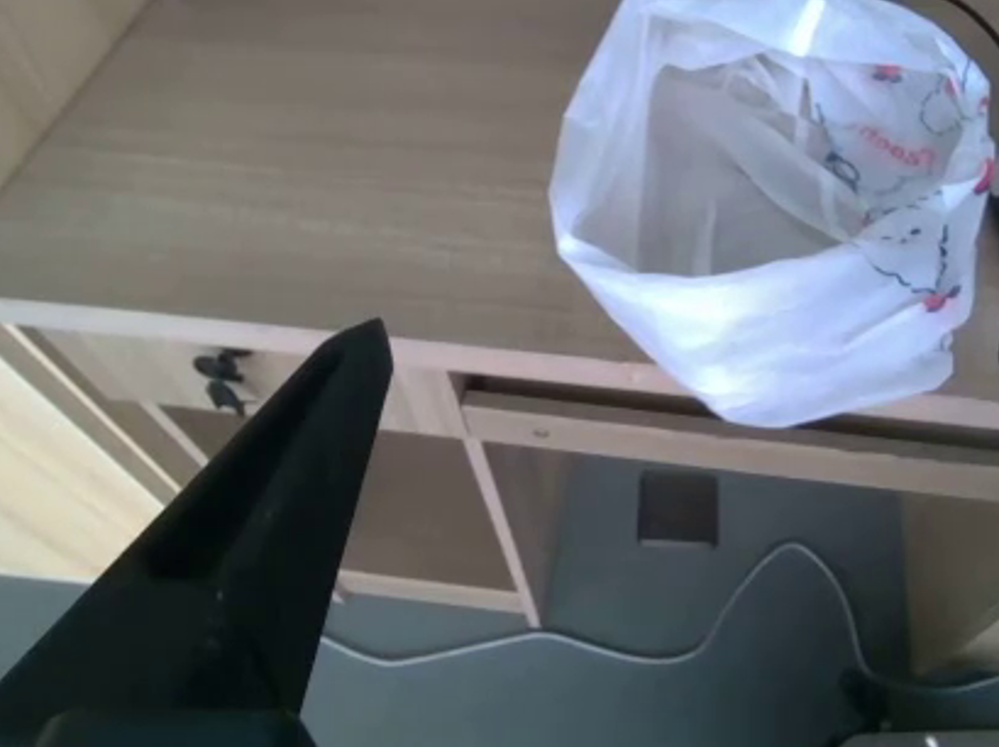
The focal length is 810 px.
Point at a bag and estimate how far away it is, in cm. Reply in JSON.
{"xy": [773, 169], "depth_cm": 54.3}
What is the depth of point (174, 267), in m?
0.499
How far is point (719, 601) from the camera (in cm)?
110.0
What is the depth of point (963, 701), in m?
1.017
